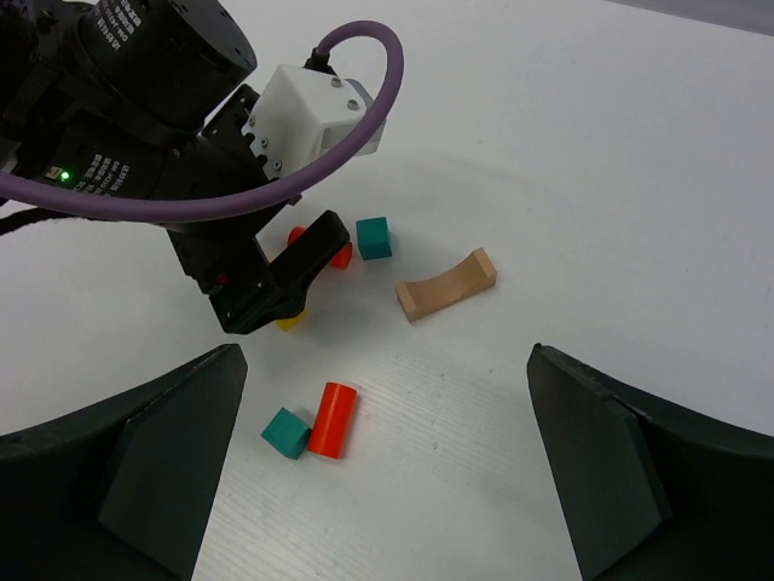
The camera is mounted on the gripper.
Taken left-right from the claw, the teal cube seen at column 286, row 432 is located 0.07 meters left.
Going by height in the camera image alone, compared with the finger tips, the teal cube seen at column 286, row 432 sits lower.
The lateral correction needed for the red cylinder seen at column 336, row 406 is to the left.
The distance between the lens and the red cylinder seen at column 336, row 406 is 0.33 meters.
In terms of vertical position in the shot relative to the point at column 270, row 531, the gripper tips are further up.
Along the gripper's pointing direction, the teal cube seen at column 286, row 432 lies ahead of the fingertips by 0.06 meters.
